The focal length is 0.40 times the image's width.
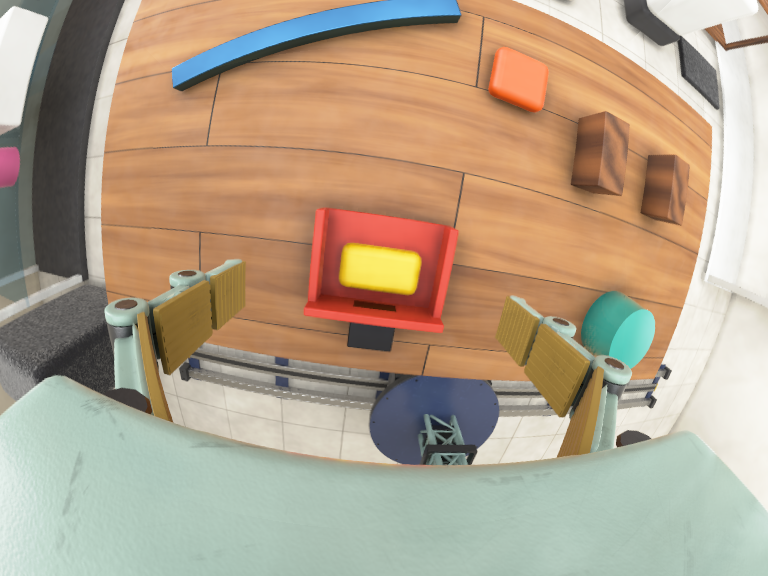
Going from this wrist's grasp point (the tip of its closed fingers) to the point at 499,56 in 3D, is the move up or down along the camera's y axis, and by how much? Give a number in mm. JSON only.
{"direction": "up", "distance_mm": 275}

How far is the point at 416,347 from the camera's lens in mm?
397

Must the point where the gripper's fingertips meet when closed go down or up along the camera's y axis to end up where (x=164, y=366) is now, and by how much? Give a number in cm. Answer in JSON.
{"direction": "down", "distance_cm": 2.6}

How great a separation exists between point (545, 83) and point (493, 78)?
6.7 centimetres

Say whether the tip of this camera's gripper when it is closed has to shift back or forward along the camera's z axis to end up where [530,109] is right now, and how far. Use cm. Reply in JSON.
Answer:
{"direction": "forward", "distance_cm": 9.3}

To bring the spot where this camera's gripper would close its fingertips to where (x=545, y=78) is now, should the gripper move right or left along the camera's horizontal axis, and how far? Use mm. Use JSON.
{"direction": "right", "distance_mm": 197}

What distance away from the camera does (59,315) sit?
739mm

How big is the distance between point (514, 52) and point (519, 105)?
2.67 inches

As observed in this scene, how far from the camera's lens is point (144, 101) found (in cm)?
27.8

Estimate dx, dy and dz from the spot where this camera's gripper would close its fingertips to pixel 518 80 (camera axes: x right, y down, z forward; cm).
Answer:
(15.9, -24.6, 7.3)

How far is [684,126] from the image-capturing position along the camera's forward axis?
0.297m

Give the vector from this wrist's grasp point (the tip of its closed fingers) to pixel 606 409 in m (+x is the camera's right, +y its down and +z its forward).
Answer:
(0.093, 0.039, -0.108)

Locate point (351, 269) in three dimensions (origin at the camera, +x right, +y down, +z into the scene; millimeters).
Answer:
(-35, -20, 334)

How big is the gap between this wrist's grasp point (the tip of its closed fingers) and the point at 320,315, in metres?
0.131

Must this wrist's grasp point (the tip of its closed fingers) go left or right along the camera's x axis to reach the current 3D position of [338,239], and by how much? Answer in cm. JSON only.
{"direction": "left", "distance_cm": 4.6}

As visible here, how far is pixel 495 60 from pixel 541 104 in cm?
7.5

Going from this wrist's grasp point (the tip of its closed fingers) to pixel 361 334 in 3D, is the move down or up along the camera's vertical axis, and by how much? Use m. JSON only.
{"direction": "down", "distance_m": 0.044}

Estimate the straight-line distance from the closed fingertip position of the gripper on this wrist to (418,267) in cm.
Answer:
14.8

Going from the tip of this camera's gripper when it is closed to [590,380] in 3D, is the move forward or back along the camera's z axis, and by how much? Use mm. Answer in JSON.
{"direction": "back", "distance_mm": 89}

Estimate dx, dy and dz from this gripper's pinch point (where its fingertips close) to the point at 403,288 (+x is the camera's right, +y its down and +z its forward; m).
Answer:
(0.027, -0.008, 0.142)
